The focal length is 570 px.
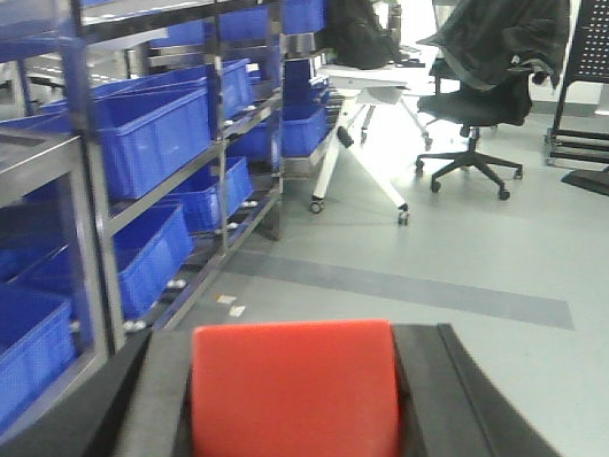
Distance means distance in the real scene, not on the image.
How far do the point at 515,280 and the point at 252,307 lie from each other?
108.3 cm

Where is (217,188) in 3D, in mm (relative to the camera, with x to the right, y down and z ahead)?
(-285, -131, 1860)

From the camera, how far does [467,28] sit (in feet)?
10.674

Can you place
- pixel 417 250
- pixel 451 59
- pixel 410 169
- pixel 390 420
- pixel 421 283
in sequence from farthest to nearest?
pixel 410 169 → pixel 451 59 → pixel 417 250 → pixel 421 283 → pixel 390 420

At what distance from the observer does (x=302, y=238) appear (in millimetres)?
2649

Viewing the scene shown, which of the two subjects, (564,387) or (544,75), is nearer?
(564,387)

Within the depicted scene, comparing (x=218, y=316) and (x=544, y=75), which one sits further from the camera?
(x=544, y=75)

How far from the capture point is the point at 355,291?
2253 mm

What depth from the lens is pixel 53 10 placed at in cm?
102.0

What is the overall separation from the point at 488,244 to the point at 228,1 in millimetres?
1632

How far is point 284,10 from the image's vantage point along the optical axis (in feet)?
7.679

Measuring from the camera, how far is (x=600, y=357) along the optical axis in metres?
1.917

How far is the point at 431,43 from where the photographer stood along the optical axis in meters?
3.345

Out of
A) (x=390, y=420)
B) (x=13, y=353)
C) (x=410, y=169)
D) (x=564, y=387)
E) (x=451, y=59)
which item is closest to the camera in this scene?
(x=390, y=420)

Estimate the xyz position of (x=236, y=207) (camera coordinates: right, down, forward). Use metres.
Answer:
(-0.271, -0.084, 2.242)

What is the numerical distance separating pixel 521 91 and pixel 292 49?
1.331 metres

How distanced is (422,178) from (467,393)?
3.406 m

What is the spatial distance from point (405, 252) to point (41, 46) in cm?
182.7

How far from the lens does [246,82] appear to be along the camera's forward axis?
2146 millimetres

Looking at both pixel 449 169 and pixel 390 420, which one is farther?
pixel 449 169

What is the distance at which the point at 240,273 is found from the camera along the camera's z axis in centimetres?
234.7

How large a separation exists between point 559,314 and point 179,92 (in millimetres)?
1568

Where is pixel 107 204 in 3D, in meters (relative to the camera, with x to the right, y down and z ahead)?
(-0.413, -0.049, 1.187)
